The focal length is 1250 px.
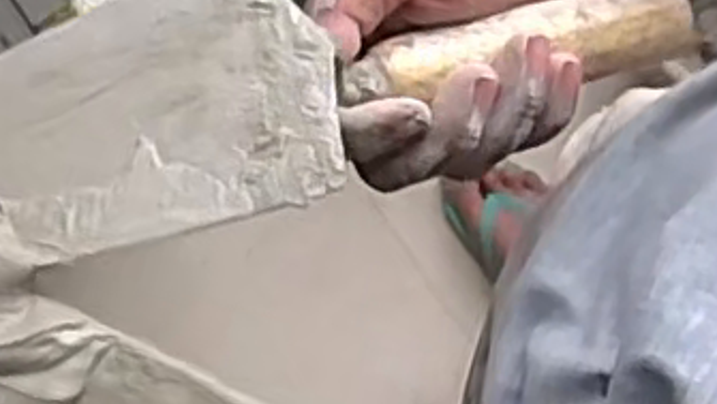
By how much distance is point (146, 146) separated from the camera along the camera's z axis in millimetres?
369

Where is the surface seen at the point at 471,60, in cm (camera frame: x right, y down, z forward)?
(3.8, -4.8, 42.4)

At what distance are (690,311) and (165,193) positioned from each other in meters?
0.150

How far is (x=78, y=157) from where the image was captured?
36.8cm

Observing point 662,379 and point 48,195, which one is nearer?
point 662,379

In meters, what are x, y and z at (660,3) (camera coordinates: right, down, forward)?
(0.110, -0.073, 0.462)

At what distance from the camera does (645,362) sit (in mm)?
302

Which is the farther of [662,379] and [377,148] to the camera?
[377,148]

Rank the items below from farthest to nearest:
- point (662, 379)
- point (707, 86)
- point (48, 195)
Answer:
point (707, 86) > point (48, 195) > point (662, 379)

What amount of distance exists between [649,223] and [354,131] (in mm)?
97

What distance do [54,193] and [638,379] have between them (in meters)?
0.171

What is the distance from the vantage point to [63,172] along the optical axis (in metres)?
0.366

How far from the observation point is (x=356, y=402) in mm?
1302

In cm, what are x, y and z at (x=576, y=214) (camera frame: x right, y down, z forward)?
(7.2, 0.4, 42.3)

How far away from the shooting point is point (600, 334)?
1.212 ft

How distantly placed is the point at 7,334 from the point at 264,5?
127mm

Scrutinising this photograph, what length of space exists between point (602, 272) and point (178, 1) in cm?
15.7

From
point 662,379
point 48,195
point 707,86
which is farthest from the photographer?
point 707,86

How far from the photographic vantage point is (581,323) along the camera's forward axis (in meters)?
0.394

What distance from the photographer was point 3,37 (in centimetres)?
89.1

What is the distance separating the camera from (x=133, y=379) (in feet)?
1.151

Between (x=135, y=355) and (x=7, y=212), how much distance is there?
0.056 meters

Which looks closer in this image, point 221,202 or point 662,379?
point 662,379
